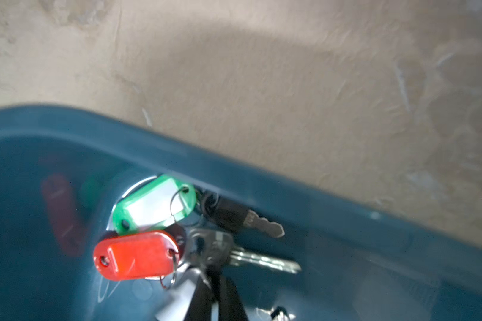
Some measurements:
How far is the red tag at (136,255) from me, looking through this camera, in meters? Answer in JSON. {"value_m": 0.102}
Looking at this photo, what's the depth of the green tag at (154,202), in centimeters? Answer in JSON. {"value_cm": 9.9}
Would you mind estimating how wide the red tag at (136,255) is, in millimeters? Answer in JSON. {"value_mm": 22}
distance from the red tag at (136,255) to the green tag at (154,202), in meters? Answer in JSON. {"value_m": 0.027}
